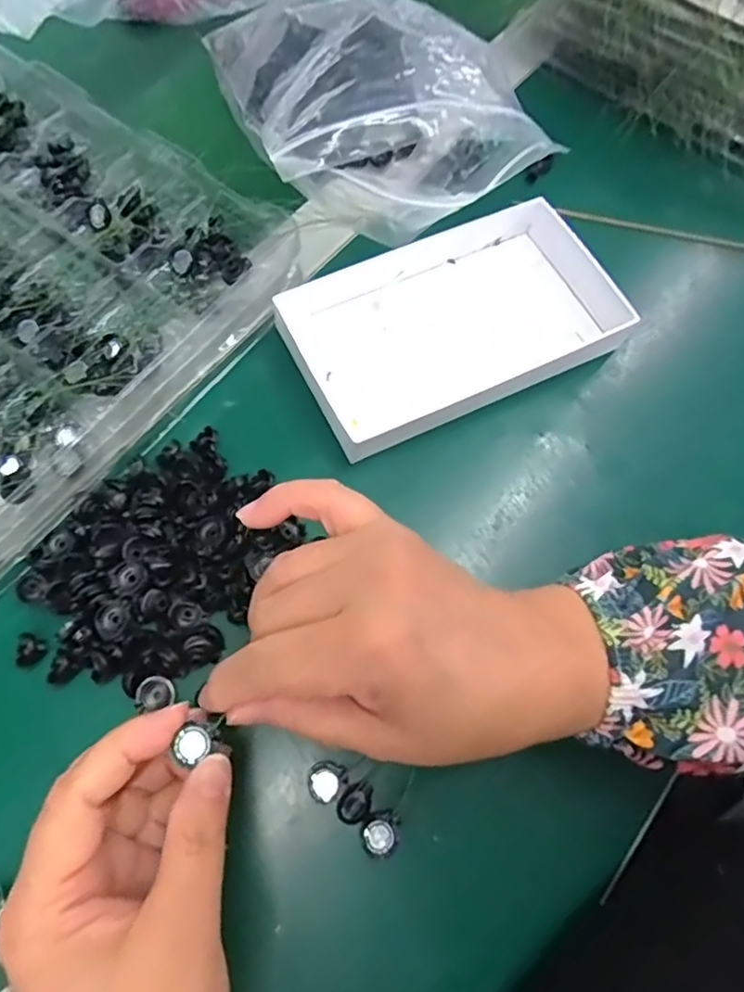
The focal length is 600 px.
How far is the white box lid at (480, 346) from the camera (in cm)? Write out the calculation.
Edges: (308, 381), (596, 258)
Physical size ~ 18.1 cm
Size in pixels = sqrt((596 - 308)**2 + (381 - 258)**2) = 313 px
Distance = focal length * physical size / size in pixels = 600 * 18.1 / 313 = 34.7 cm
